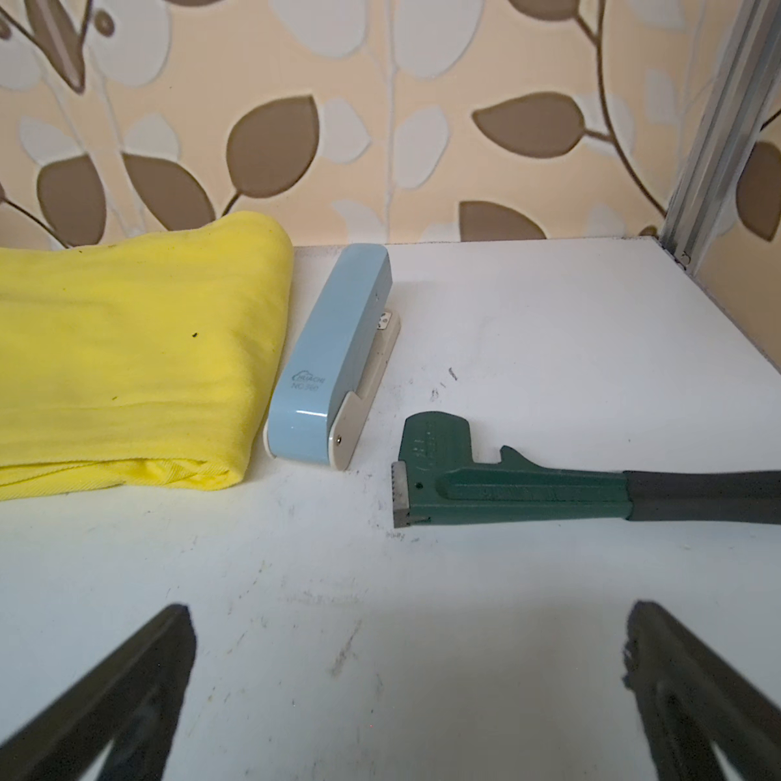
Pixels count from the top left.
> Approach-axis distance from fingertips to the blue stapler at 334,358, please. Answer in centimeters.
16 cm
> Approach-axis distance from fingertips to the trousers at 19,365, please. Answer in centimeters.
20 cm
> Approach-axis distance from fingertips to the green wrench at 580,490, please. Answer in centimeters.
11 cm
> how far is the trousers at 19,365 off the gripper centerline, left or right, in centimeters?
25 cm to the left
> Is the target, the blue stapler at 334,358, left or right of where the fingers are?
Left
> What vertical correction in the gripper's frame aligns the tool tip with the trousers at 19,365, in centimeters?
3 cm down
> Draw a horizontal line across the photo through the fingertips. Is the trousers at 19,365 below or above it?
Above
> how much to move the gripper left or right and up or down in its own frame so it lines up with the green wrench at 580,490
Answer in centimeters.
9 cm to the right / 6 cm down
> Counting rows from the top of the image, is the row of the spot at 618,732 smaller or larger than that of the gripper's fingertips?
Larger
